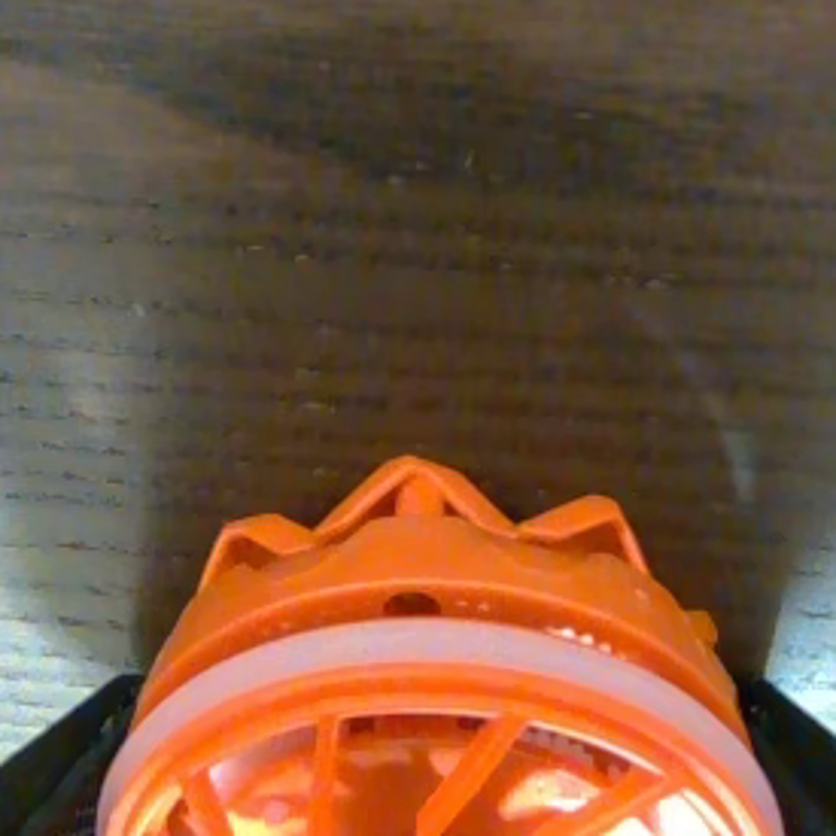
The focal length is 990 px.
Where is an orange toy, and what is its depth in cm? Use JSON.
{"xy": [433, 749], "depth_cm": 6.9}
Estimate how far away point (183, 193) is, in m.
0.070
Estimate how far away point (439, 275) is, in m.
0.072
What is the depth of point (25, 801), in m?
0.069
